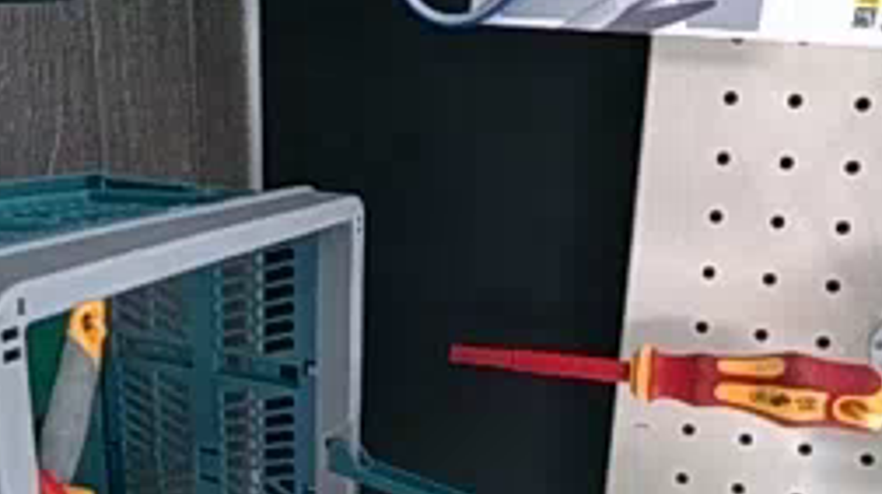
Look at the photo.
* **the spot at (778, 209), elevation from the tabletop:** 34.2cm
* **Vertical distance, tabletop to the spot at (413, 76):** 12.6cm
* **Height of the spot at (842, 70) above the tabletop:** 36.3cm
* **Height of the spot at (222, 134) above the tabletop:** 0.0cm
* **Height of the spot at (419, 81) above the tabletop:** 13.0cm
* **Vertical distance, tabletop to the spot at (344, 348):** 14.9cm
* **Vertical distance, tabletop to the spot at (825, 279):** 36.7cm
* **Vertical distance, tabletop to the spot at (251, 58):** 0.0cm
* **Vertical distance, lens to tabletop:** 29.5cm
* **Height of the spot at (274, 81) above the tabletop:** 2.1cm
